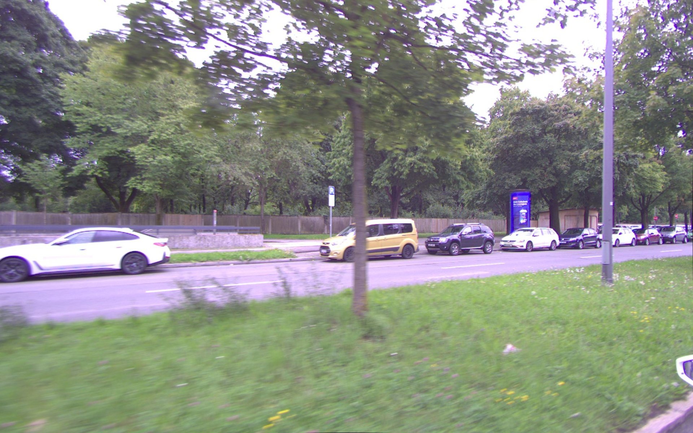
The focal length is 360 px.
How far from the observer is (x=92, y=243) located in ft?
35.1

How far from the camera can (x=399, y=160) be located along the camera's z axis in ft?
75.5

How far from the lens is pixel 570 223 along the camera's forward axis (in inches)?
2143

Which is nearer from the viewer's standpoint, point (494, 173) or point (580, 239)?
point (580, 239)

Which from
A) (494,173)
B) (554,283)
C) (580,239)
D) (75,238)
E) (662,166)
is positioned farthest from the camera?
(662,166)

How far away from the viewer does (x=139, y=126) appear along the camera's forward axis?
2377cm

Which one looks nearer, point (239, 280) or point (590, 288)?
point (590, 288)

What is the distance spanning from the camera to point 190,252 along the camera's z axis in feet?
47.0

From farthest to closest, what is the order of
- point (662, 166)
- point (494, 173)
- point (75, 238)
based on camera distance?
point (662, 166) > point (494, 173) > point (75, 238)

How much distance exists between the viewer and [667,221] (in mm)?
42965

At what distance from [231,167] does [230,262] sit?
1132 cm

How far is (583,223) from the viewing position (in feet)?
152

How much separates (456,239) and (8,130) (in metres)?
36.2

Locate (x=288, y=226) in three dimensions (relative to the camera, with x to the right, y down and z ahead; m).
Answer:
(-6.11, 0.73, 35.78)

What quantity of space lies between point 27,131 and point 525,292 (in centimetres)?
3302

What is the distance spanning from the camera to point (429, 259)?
47.1ft

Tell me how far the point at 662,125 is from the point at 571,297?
7469 mm

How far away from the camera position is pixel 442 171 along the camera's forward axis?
2532 cm

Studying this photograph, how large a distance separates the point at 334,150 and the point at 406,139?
859 inches

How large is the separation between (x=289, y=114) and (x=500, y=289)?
4624mm

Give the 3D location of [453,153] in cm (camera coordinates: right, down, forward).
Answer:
(141, -85, 481)

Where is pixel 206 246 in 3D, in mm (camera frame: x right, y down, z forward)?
(-6600, 1243, 16491)

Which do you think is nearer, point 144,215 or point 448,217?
point 144,215
